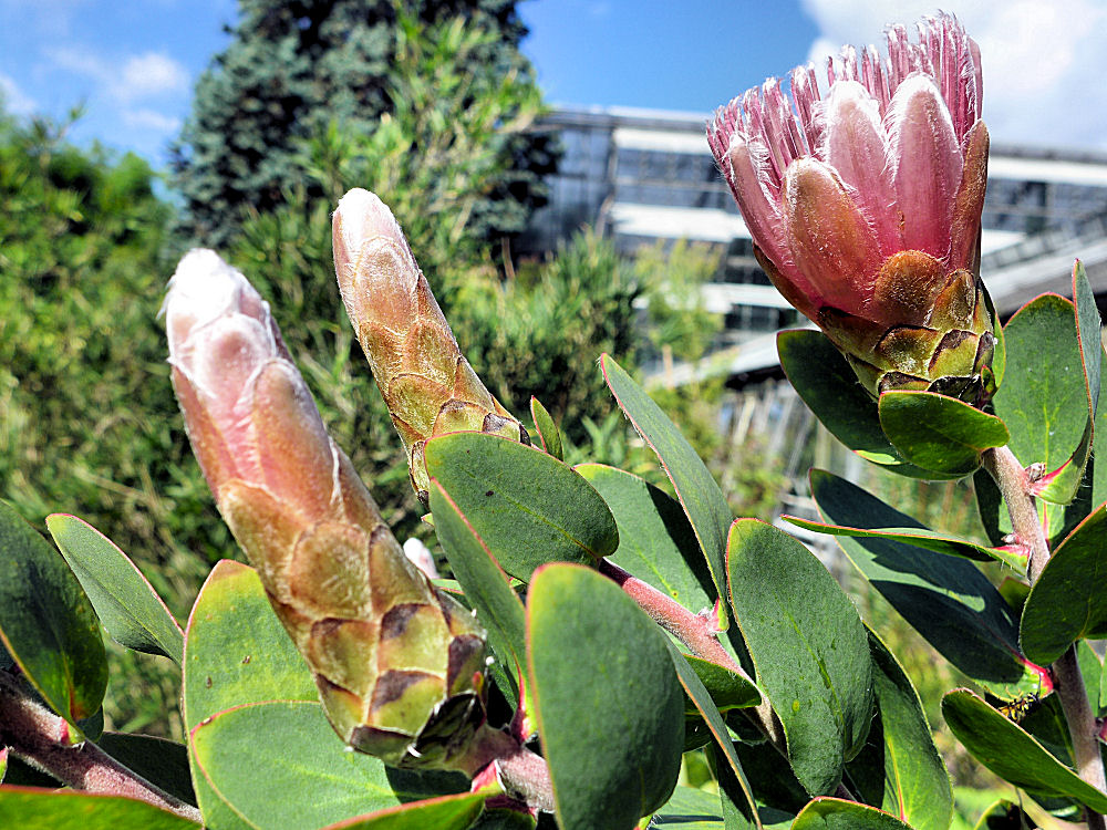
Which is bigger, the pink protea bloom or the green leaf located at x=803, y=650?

the pink protea bloom

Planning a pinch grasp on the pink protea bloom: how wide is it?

0.057 metres

